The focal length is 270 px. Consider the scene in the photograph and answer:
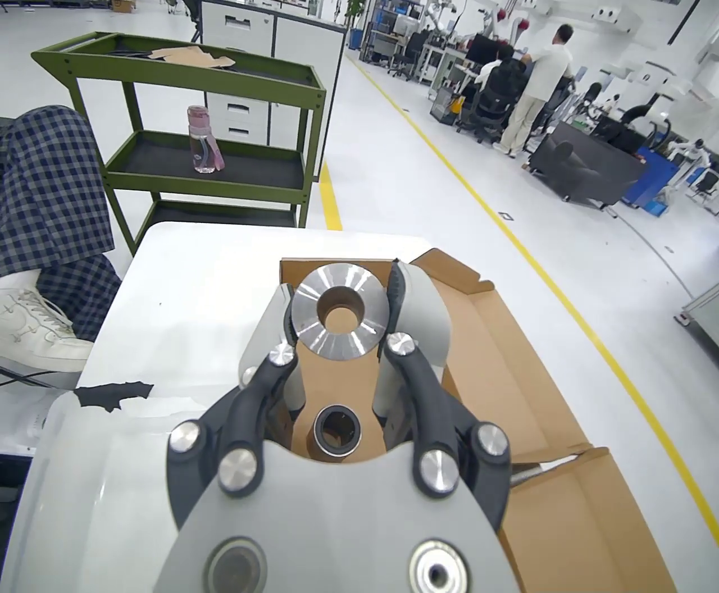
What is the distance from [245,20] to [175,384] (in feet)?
5.43

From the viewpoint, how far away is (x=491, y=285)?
22.24 inches

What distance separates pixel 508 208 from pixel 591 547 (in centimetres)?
236.9

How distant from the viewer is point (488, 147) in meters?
3.27

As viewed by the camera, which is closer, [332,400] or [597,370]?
[332,400]

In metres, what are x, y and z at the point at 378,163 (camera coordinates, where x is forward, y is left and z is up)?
(2.241, -0.201, 1.025)

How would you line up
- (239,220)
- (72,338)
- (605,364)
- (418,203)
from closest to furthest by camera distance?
(72,338), (239,220), (605,364), (418,203)

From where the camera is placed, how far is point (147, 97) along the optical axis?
6.995ft

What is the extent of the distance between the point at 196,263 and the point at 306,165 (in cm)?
54.5

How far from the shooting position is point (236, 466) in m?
0.06

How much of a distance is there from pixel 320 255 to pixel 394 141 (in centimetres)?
257.0

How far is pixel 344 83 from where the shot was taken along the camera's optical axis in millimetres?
3785

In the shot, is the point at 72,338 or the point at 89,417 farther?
the point at 72,338

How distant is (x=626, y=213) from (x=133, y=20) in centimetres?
707.7

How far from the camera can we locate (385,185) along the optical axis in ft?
6.58

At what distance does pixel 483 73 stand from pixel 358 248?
12.257ft

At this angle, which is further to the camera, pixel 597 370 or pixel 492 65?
pixel 492 65

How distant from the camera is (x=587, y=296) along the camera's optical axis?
163.1cm

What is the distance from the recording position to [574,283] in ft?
5.53

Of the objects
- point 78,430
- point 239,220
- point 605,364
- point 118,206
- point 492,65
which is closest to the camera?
point 78,430

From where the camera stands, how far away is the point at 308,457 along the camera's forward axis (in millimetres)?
307

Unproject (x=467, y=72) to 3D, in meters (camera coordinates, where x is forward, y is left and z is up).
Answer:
(3.182, -1.403, 2.651)

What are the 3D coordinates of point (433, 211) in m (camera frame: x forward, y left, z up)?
(1.911, -0.565, 0.530)
